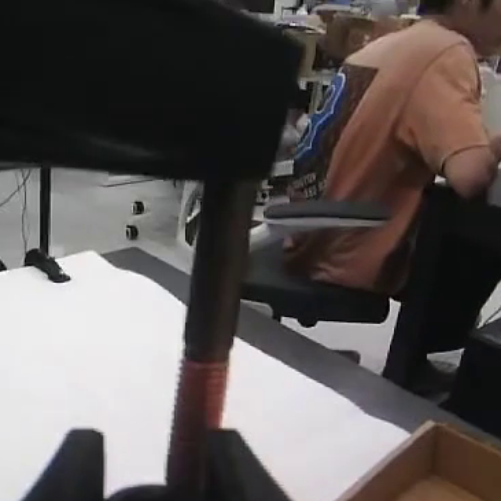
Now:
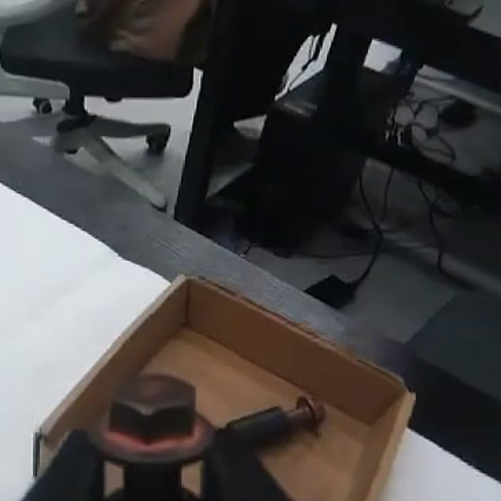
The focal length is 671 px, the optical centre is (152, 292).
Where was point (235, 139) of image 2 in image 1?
[429, 369]
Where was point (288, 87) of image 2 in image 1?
[484, 322]
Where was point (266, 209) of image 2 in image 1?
hidden
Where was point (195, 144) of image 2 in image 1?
[392, 365]
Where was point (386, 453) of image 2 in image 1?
out of view
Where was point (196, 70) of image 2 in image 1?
[393, 301]
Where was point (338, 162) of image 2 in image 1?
out of view
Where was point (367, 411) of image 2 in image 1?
out of view
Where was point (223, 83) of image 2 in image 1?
[422, 310]
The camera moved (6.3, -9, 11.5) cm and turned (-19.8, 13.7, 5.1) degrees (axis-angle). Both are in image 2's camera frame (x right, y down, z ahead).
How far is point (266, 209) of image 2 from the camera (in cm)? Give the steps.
Match in image 1: hidden, so can't triangulate
Depth by eye ≈ 166.5 cm
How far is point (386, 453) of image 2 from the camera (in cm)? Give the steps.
Match in image 1: out of view, so can't triangulate
Depth by eye ≈ 34.7 cm
